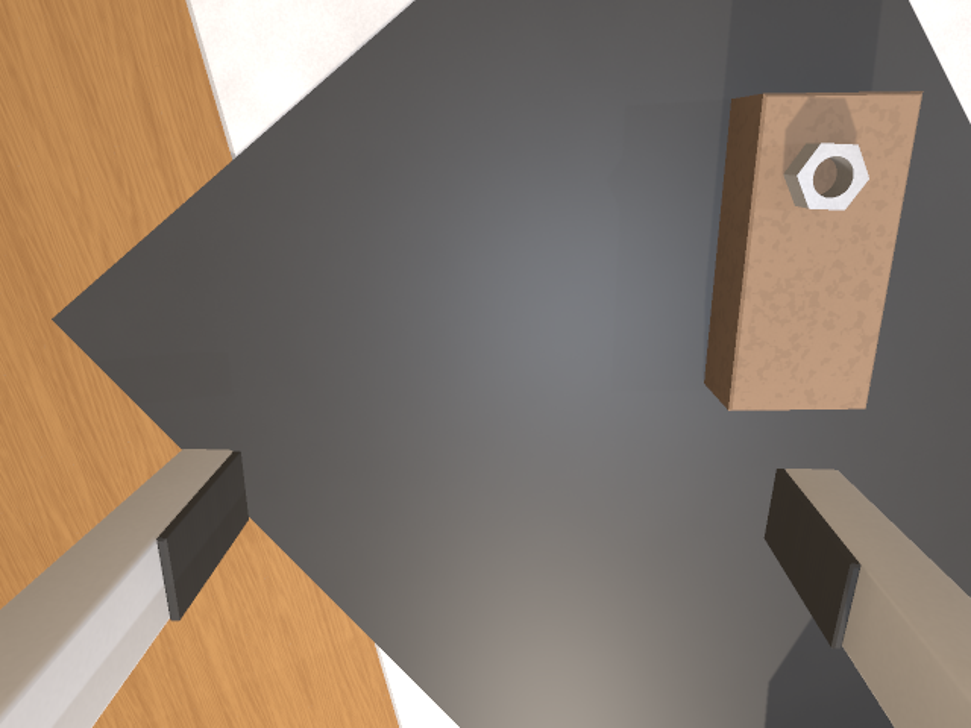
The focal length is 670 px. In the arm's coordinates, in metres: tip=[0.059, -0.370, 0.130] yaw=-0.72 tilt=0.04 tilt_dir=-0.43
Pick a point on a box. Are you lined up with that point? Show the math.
Box: pixel (804, 260)
Where the gripper would land: (495, 331)
Error right in the picture: about 0.085 m
Error up in the picture: about 0.029 m
Picture right, in the arm's axes = (cos(yaw), sin(yaw)) = (cos(-0.72), sin(-0.72)) = (0.752, -0.659)
Picture up, in the arm's axes = (-sin(yaw), cos(yaw)) = (0.659, 0.752)
Move = error right * picture right + error up * picture up = 0.085 * (0.752, -0.659) + 0.029 * (0.659, 0.752) = (0.083, -0.034) m
Goal = tip + move = (0.059, -0.370) + (0.083, -0.034) = (0.142, -0.404) m
Distance to move = sqrt(0.083^2 + (-0.034)^2) = 0.090 m
Lined up (within 0.02 m)? 0.090 >= 0.02, so no
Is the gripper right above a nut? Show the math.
Nut: pixel (844, 178)
Where the gripper would land: (495, 331)
Error right in the picture: about 0.090 m
Error up in the picture: about 0.051 m
Picture right, in the arm's axes = (cos(yaw), sin(yaw)) = (cos(-0.72), sin(-0.72)) = (0.752, -0.659)
Picture up, in the arm's axes = (-sin(yaw), cos(yaw)) = (0.659, 0.752)
Move = error right * picture right + error up * picture up = 0.090 * (0.752, -0.659) + 0.051 * (0.659, 0.752) = (0.101, -0.021) m
Goal = tip + move = (0.059, -0.370) + (0.101, -0.021) = (0.160, -0.391) m
Distance to move = sqrt(0.101^2 + (-0.021)^2) = 0.103 m
Lined up (within 0.02 m)? 0.103 >= 0.02, so no
